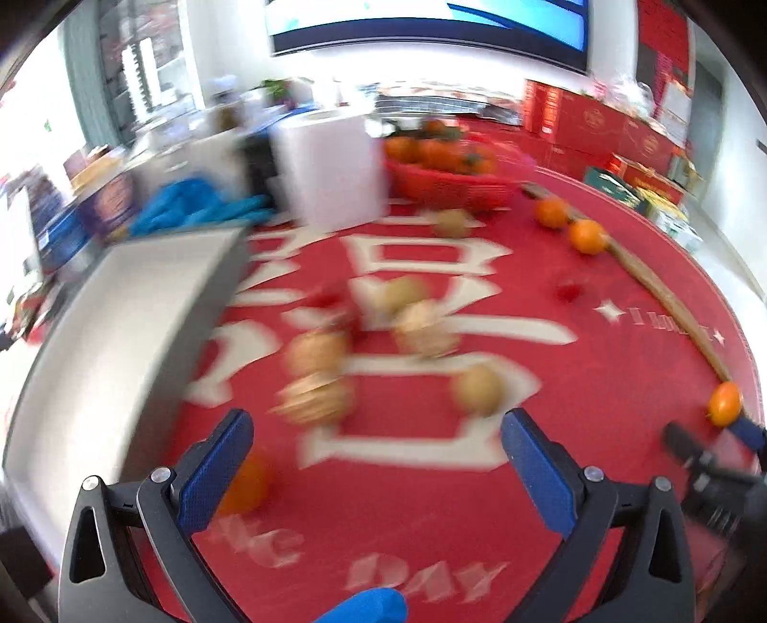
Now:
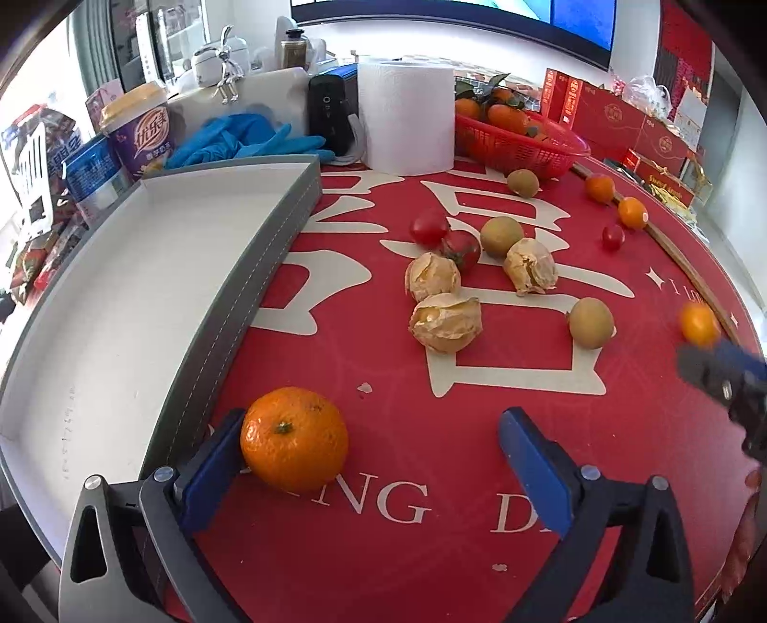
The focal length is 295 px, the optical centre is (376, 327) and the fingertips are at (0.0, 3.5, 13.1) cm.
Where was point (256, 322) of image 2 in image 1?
[185, 396]
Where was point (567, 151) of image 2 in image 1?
[505, 180]
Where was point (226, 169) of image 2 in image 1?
[171, 240]
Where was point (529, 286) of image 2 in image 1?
[421, 353]
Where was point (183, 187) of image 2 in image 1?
[139, 257]
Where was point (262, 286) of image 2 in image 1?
[191, 361]
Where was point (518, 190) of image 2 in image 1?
[444, 234]
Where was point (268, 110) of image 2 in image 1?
[212, 173]
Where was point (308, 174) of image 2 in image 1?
[230, 246]
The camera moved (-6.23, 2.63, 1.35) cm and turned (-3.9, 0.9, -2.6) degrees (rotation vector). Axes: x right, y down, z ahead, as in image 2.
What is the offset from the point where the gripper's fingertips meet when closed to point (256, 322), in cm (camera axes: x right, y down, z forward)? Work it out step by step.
Same point in image 1: (185, 396)
Lens distortion: too large to triangulate
Depth by eye ≈ 14.3 cm
Right of the camera ≈ -6.2 cm
Down from the camera ≈ -0.2 cm
From the fingertips = (right, down, depth) - fingertips = (-6.2, -0.2, 14.3) - (0.0, 3.5, 13.1) = (-6.2, -3.7, 1.2) cm
Between the fingers? no
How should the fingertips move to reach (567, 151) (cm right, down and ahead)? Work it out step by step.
Same point in image 1: (505, 180)
Lens distortion: too large to triangulate
Depth by eye ≈ 18.3 cm
Right of the camera ≈ 16.8 cm
Down from the camera ≈ -15.4 cm
From the fingertips = (right, down, depth) - fingertips = (16.8, -15.4, 18.3) - (0.0, 3.5, 13.1) = (16.8, -18.9, 5.2) cm
Between the fingers? no
